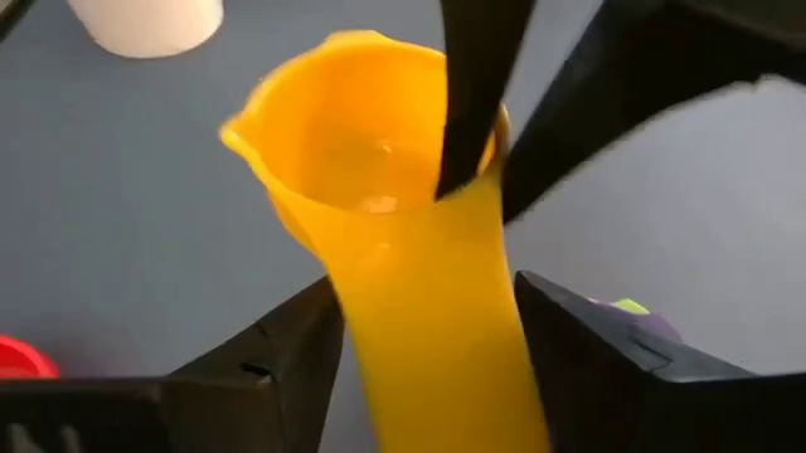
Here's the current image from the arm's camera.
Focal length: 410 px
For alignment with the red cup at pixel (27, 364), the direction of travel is left.
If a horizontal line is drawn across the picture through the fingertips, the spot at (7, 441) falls below it.
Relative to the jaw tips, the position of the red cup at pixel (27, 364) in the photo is lower.
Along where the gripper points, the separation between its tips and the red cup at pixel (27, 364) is 0.05 m.
